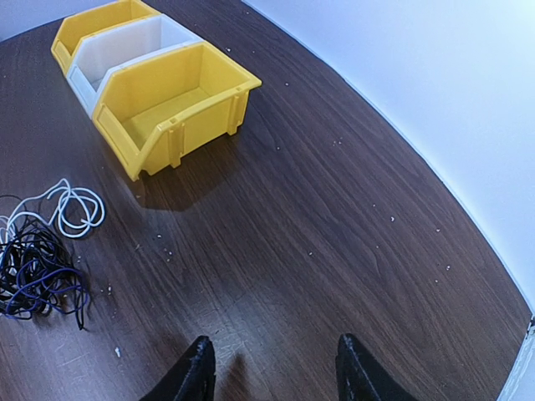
Operator: how to center the jaws on the yellow bin at pixel [165, 104]? left or right, up or down, how much
Answer in a sentence.
Robot: To face the yellow bin at pixel [165, 104] head-on, the hand should translate 15.1 cm to the left and 6.1 cm up.
Operator: From the tips of the fingers, how far forward along the approach axis is the yellow bin at pixel [165, 104]? Answer in a sentence.
Robot: The approach-axis offset between the TCP and the yellow bin at pixel [165, 104] is 32.6 cm.
